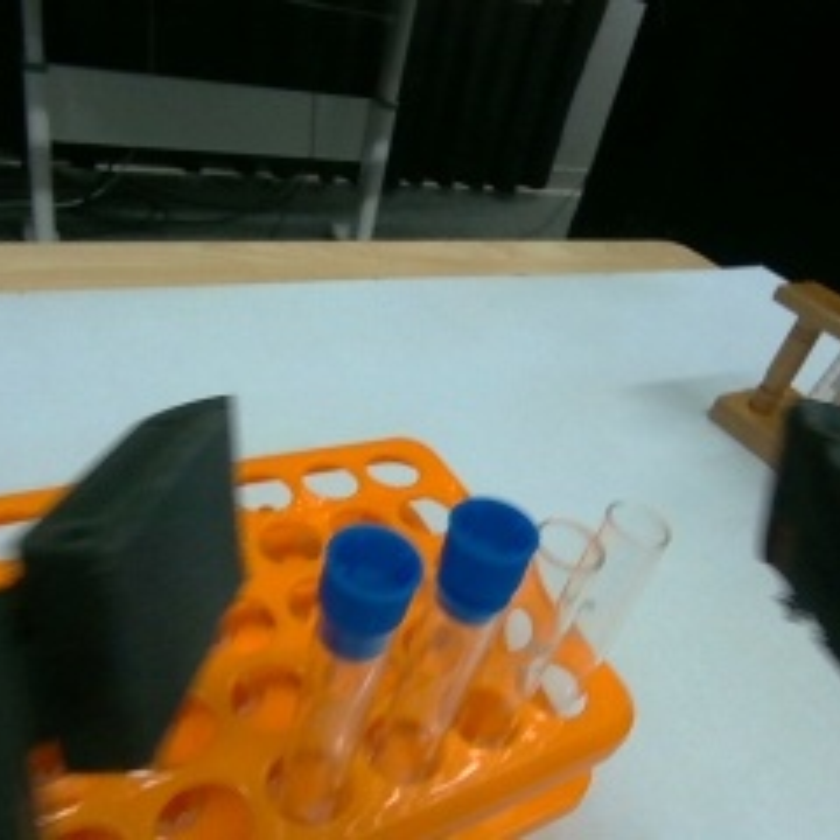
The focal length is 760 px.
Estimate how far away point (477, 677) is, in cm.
16.9
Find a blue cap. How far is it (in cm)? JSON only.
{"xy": [491, 533], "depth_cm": 13.6}
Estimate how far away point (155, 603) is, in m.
0.07
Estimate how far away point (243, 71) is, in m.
1.91
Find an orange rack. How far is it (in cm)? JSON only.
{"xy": [502, 789], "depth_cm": 17.3}
